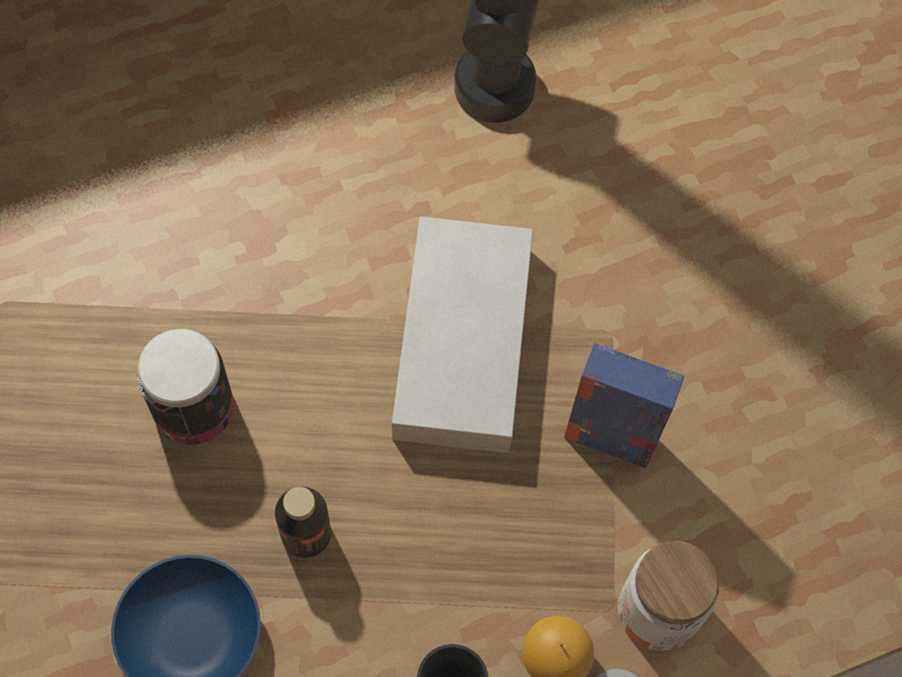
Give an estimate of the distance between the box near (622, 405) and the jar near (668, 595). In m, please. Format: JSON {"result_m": 0.2}
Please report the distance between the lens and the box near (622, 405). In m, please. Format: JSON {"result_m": 1.5}
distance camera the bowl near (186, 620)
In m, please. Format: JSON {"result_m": 1.5}
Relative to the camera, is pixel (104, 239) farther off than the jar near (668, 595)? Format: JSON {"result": true}
